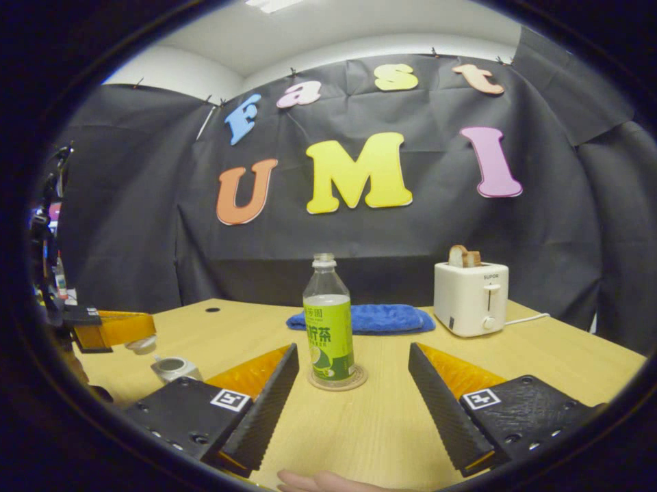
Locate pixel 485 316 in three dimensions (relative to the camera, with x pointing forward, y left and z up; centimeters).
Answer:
(32.8, -30.3, -15.6)

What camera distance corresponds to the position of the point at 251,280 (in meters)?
0.861

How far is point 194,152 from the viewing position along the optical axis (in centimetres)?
114.5

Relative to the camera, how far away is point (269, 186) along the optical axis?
87.3 centimetres

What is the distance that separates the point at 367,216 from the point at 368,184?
5.04 inches

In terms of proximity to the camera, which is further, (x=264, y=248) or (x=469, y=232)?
(x=264, y=248)

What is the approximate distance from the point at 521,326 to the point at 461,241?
34.3 cm

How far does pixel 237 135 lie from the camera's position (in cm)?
103.5

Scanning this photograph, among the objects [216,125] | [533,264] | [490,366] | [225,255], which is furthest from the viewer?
[216,125]

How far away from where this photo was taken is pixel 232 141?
104.1 cm

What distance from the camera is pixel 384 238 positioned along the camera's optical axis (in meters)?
0.671

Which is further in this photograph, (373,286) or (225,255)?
(225,255)

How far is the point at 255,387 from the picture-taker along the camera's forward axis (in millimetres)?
87

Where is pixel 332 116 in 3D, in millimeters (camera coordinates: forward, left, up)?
(796, 0, 635)

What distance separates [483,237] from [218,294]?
3.688 feet

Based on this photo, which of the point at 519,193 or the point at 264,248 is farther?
the point at 264,248

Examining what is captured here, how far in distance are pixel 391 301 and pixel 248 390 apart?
640 mm

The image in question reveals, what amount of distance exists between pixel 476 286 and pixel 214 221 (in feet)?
3.613

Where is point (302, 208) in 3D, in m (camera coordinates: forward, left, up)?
(0.798, 0.096, 0.158)

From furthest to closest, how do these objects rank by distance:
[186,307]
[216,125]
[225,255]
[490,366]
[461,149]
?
[216,125] > [225,255] > [186,307] > [461,149] > [490,366]

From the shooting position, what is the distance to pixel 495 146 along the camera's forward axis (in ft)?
1.676

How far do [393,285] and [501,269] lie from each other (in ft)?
1.196

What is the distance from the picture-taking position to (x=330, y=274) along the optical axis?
277 millimetres
